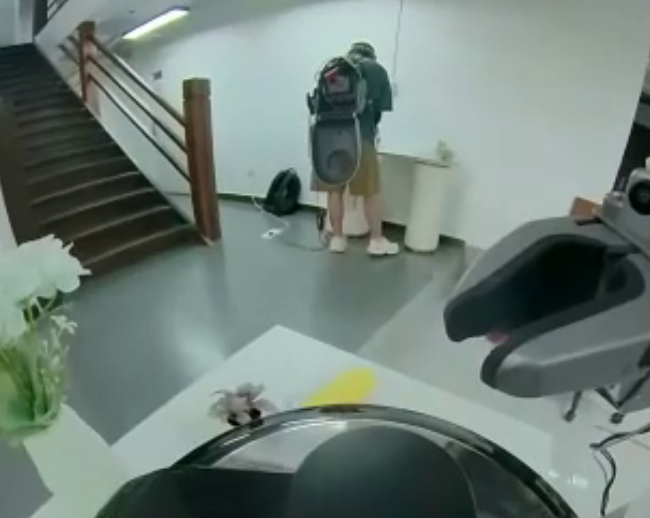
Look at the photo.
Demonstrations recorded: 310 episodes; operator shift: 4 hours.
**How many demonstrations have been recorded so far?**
So far, 310 episodes have been recorded.

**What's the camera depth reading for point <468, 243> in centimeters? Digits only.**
294

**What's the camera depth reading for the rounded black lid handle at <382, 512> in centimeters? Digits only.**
8

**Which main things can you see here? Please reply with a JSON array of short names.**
["staircase", "wooden railing", "person", "black bag", "white flowers", "white table", "yellow object", "grey gripper"]

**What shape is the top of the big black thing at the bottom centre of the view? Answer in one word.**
Round

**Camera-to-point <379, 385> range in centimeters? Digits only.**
54

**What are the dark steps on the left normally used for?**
They are used for walking up or down between floors.

